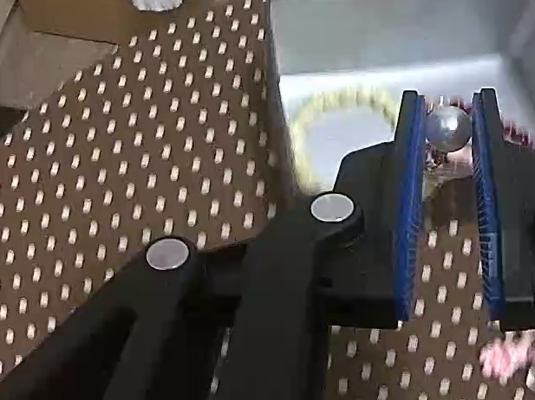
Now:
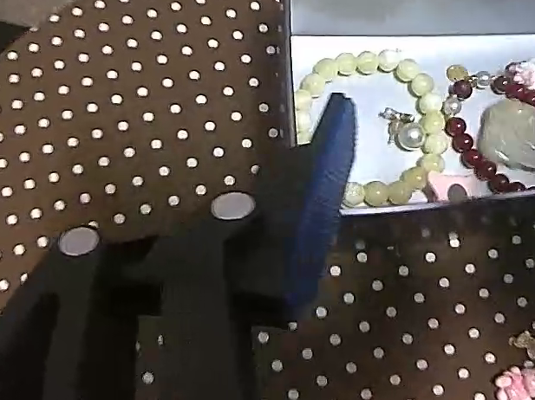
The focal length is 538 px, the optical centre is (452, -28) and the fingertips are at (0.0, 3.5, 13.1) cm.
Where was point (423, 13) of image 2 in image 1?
[390, 51]
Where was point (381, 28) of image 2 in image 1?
[357, 66]
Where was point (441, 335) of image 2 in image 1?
[428, 317]
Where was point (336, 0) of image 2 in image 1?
[315, 45]
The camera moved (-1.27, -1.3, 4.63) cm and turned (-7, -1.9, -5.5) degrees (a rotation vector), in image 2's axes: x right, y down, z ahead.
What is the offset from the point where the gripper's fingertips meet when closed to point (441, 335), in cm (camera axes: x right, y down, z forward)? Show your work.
In image 1: (428, 317)
Lens distortion: noticeable, but triangulation still works here
With the camera's turn undone = (428, 317) rotated by (7, 1.9, 5.5) degrees = (419, 227)
Disparity in y = 227 - 335 = -108 px
Pixels from centre = 227 - (-28) = 255 px
Depth = (focal length * move down - pixels from centre * move ahead) / disparity = (538 * (-1.3) - 255 * 4.63) / (-108) = (-699.4 - 1180.65) / (-108) = -1880.05 / (-108) = 17.4 cm
Right of the camera: about -0.4 cm
Down from the camera: about 14.2 cm
Offset = (right, down, depth) - fingertips = (-0.4, 14.2, 17.4) - (0.0, 3.5, 13.1) = (-0.4, 10.7, 4.3) cm
If I closed now, would that point be between the fingertips? no
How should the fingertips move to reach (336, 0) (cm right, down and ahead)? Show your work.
In image 1: (315, 45)
Lens distortion: small
With the camera's turn undone = (315, 45) rotated by (7, 1.9, 5.5) degrees = (332, -34)
Disparity in y = -34 - 0 = -34 px
Pixels from centre = -34 - (-28) = -6 px
Depth = (focal length * move down - pixels from centre * move ahead) / disparity = (538 * (-1.3) - (-6) * 4.63) / (-34) = (-699.4 - (-27.78)) / (-34) = -671.62 / (-34) = 19.8 cm
Right of the camera = (x - centre x) * depth / focal length = (336 - 452) * 19.8 / 538 = -4.3 cm
Down from the camera = (y - centre y) * depth / focal length = (0 - (-28)) * 19.8 / 538 = 1.0 cm
Offset = (right, down, depth) - fingertips = (-4.3, 1.0, 19.8) - (0.0, 3.5, 13.1) = (-4.3, -2.5, 6.7) cm
If I closed now, would that point be between the fingertips? no
